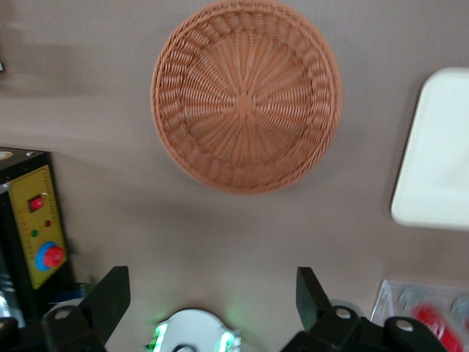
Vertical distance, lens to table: 49.9 cm
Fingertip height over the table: 37.0 cm
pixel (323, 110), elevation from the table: 4.4 cm
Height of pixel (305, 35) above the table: 5.8 cm
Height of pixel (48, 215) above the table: 4.5 cm
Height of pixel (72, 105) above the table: 0.0 cm
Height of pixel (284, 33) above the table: 3.2 cm
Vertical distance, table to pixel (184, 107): 1.5 cm
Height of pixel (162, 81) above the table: 5.0 cm
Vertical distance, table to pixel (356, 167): 0.0 cm
